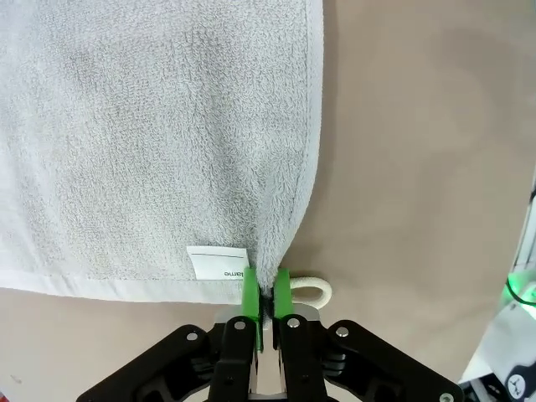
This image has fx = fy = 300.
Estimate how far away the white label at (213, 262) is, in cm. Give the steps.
Real span ~ 3.1 cm
Endpoints: (193, 262), (248, 262)
Apparent span = 248 - 193 = 55 px
Distance = focal length * real span / apparent span = 300 * 3.1 / 55 = 16.9 cm
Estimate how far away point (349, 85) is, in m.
0.127
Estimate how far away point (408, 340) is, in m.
0.184
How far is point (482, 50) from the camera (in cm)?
11.5
